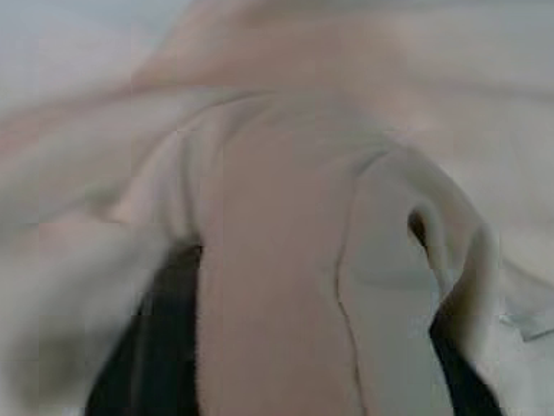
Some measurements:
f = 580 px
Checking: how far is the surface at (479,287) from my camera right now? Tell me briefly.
Approximately 87 millimetres.
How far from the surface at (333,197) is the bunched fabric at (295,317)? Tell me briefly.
I get 17 millimetres.
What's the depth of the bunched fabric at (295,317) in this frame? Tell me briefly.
It's roughly 65 millimetres from the lens.
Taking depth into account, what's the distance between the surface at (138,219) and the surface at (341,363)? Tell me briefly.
approx 54 millimetres
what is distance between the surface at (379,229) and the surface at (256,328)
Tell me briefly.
Straight line: 20 millimetres.
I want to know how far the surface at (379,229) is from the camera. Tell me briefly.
Close to 74 millimetres.
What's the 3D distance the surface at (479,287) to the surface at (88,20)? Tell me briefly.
I get 388 millimetres.
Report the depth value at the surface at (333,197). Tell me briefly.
About 75 millimetres from the camera.
